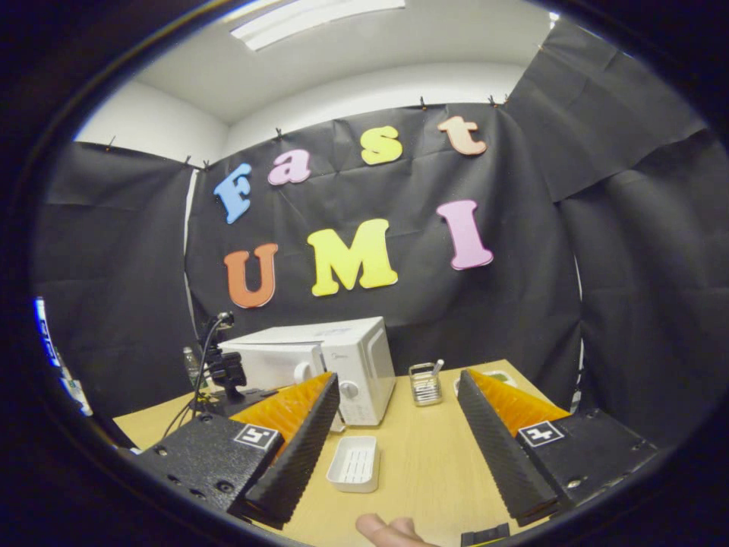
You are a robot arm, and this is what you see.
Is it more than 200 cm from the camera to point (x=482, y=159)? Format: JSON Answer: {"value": false}
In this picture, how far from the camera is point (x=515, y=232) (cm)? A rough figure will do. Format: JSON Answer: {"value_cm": 80}
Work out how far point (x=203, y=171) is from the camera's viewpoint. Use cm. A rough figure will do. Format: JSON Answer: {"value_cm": 116}
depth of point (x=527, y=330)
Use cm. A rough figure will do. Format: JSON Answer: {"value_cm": 75}
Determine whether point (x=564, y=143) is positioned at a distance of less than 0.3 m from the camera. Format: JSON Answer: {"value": false}
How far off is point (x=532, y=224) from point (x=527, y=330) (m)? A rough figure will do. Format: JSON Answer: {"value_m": 0.47}
